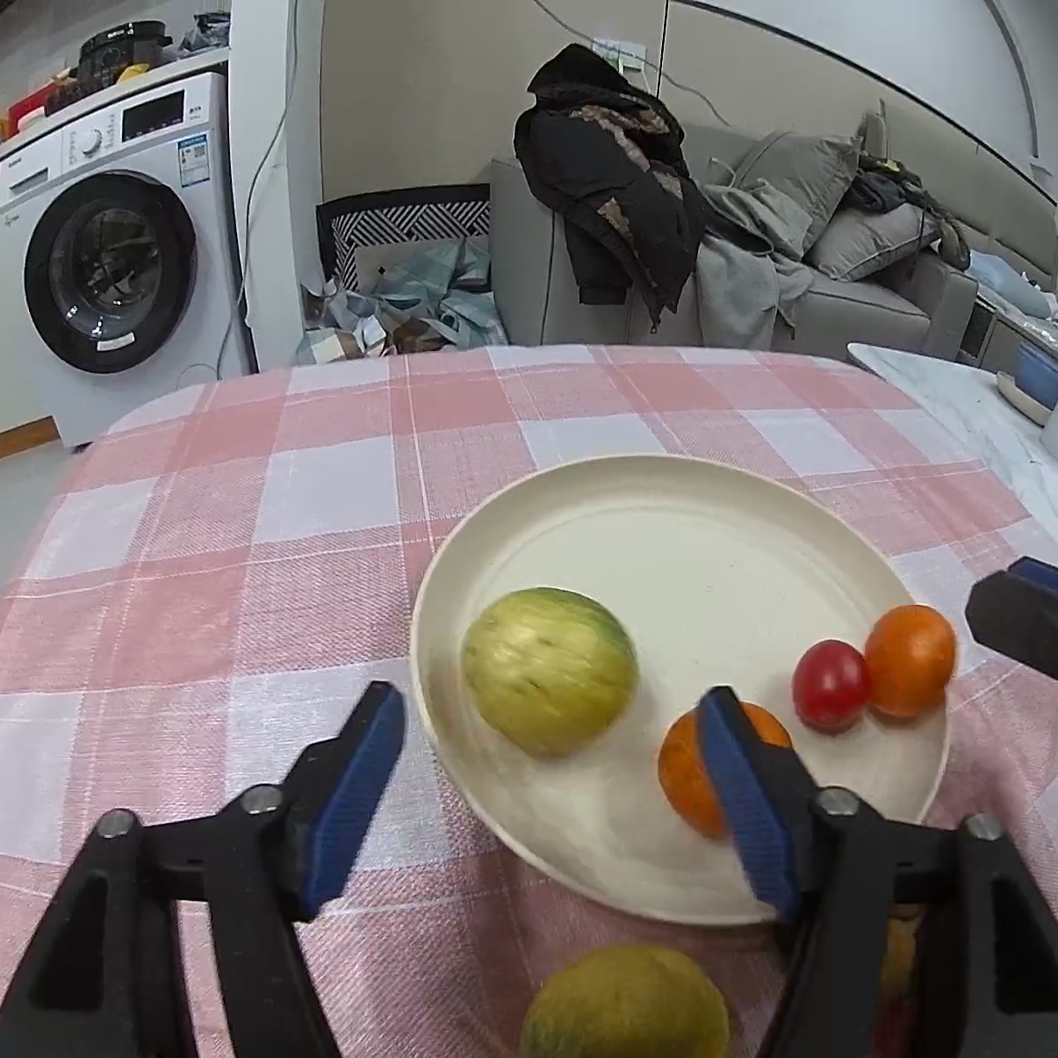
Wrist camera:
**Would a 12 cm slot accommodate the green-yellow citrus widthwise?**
yes

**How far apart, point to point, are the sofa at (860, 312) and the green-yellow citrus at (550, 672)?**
The 3D distance between the sofa and the green-yellow citrus comes to 139.0 cm.

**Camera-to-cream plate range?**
Measured from the camera, the cream plate is 24.3 cm away.

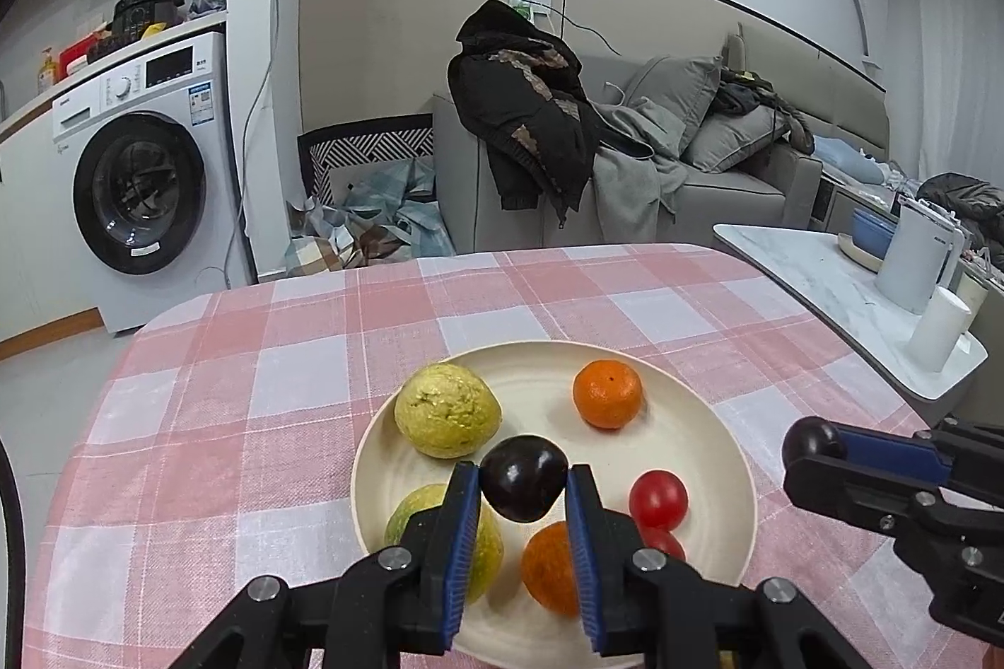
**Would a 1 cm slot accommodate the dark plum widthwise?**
no

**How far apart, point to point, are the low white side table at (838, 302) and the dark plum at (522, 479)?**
The 3D distance between the low white side table and the dark plum comes to 78.3 cm.

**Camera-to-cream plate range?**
Measured from the camera, the cream plate is 21.9 cm away.

